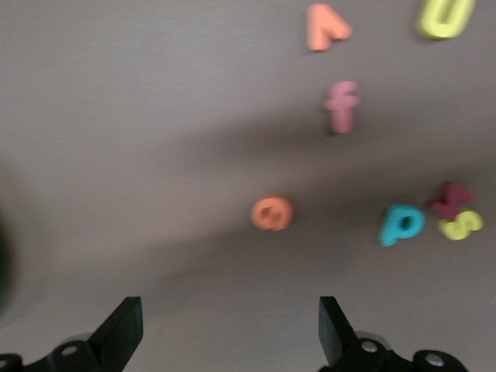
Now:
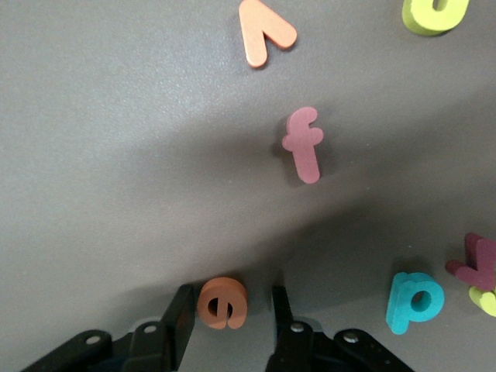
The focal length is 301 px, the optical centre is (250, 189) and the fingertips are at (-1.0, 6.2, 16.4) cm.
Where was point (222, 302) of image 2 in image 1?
[271, 210]
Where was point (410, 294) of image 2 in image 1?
[398, 218]
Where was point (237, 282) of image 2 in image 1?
[282, 199]
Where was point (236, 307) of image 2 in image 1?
[281, 215]
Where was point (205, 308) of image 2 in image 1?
[259, 213]
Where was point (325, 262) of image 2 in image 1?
[343, 191]
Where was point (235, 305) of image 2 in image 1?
[280, 214]
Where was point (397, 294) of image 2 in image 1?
[389, 217]
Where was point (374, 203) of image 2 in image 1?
[383, 152]
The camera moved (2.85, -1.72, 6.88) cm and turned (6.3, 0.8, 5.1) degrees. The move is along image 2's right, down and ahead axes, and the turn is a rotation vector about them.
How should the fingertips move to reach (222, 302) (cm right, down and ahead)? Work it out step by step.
Match in image 1: (271, 210)
Lens distortion: small
Without the rotation = (271, 210) rotated by (-6.3, -0.8, -5.1) degrees = (270, 242)
Parallax in y = 242 - 302 = -60 px
Pixels from centre = 242 - 189 = 53 px
Depth = (focal length * move down - pixels from centre * move ahead) / parallax = (301 * (-1.72) - 53 * 6.88) / (-60) = (-517.72 - 364.64) / (-60) = -882.36 / (-60) = 14.7 cm
Right of the camera = (x - centre x) * depth / focal length = (222 - 250) * 14.7 / 301 = -1.4 cm
Down from the camera = (y - centre y) * depth / focal length = (302 - 189) * 14.7 / 301 = 5.5 cm
Offset = (right, down, depth) - fingertips = (-1.4, 5.5, 14.7) - (-1.0, 6.2, 16.4) = (-0.4, -0.7, -1.7) cm
If I closed now, would that point be between the fingertips? yes
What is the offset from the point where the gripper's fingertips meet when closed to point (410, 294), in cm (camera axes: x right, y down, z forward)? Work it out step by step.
Match in image 1: (398, 218)
Lens distortion: small
Without the rotation = (398, 218) rotated by (-6.3, -0.8, -5.1) degrees = (398, 238)
Parallax in y = 238 - 294 = -56 px
Pixels from centre = 238 - 189 = 49 px
Depth = (focal length * move down - pixels from centre * move ahead) / parallax = (301 * (-1.72) - 49 * 6.88) / (-56) = (-517.72 - 337.12) / (-56) = -854.84 / (-56) = 15.3 cm
Right of the camera = (x - centre x) * depth / focal length = (410 - 250) * 15.3 / 301 = 8.1 cm
Down from the camera = (y - centre y) * depth / focal length = (294 - 189) * 15.3 / 301 = 5.3 cm
Offset = (right, down, depth) - fingertips = (8.1, 5.3, 15.3) - (-1.0, 6.2, 16.4) = (9.1, -0.9, -1.1) cm
If I closed now, would that point be between the fingertips? no
